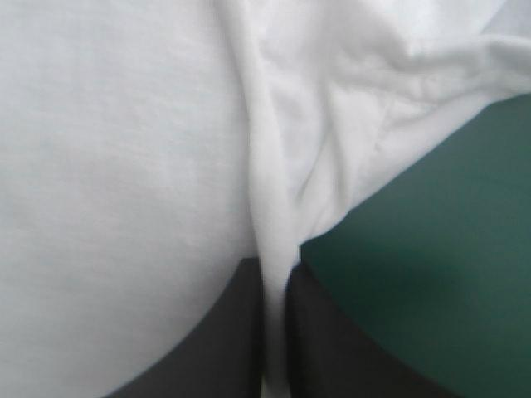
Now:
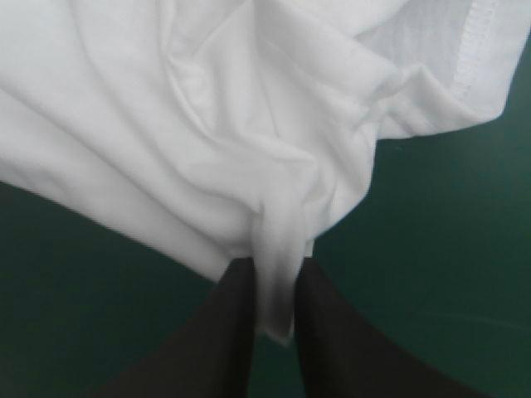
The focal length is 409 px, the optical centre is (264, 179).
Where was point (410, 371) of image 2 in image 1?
on the gripper
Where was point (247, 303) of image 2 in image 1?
on the gripper
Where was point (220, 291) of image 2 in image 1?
on the gripper
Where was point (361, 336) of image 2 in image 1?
on the gripper
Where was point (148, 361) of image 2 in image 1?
on the gripper
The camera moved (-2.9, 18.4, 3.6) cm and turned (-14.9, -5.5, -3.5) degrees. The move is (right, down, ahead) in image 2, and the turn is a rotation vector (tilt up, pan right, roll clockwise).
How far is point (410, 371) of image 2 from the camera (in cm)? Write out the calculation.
Same point in image 1: it moves with the camera, so can't triangulate
Depth ~ 6.5 cm
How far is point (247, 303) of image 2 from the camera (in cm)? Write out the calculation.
Same point in image 1: it moves with the camera, so can't triangulate
Depth ~ 10.1 cm
